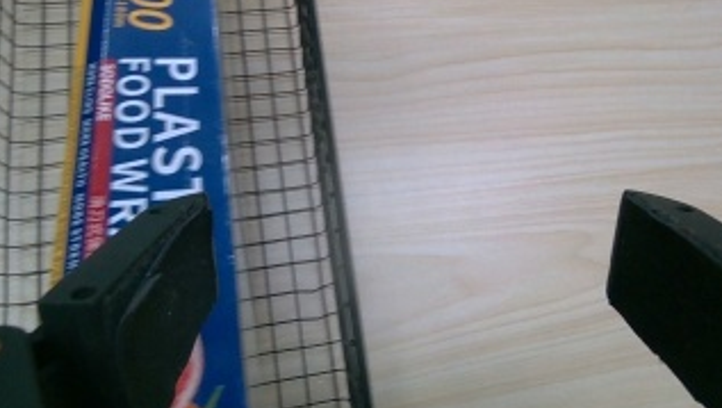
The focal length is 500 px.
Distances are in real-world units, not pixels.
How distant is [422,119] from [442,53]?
4.5 cm

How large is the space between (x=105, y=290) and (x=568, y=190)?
25.7cm

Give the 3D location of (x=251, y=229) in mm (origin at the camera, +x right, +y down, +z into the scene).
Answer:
(-54, 12, 247)

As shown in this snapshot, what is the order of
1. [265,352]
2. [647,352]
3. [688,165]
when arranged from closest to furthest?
[265,352]
[647,352]
[688,165]

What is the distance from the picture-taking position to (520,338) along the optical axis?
250mm

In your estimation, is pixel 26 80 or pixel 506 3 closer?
pixel 26 80

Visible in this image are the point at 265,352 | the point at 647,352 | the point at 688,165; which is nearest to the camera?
the point at 265,352

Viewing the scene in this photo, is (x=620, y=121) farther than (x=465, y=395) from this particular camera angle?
Yes

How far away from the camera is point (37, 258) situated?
9.01 inches

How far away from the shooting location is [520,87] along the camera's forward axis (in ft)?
0.937

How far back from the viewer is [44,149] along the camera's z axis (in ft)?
0.793

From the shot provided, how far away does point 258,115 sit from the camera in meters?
0.261

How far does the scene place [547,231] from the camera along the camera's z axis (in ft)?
0.874

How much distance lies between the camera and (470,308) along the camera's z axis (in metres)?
0.251

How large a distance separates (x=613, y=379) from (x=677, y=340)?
198mm

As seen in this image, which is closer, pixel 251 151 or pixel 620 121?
pixel 251 151

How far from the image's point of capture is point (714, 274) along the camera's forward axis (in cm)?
7.1

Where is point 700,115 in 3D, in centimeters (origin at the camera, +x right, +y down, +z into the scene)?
(20.8, -5.5, 29.7)

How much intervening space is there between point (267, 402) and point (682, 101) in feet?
0.961

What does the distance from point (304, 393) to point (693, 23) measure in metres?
0.328

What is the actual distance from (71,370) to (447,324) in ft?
0.663

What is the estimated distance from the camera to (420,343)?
244mm

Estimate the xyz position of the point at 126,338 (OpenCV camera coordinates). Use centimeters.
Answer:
(-3.2, 1.8, 6.8)
